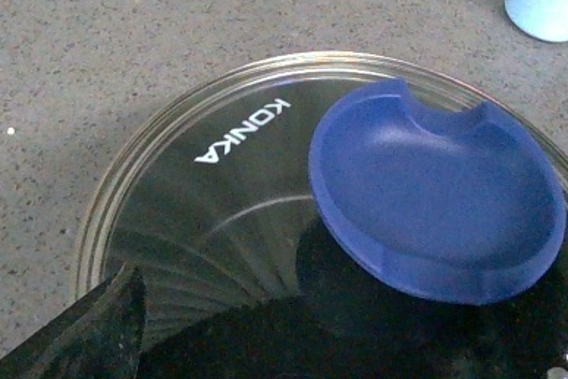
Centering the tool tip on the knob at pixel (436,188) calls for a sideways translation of 1.8 centimeters to the right.
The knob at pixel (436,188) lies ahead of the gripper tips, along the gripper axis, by 3.9 centimeters.
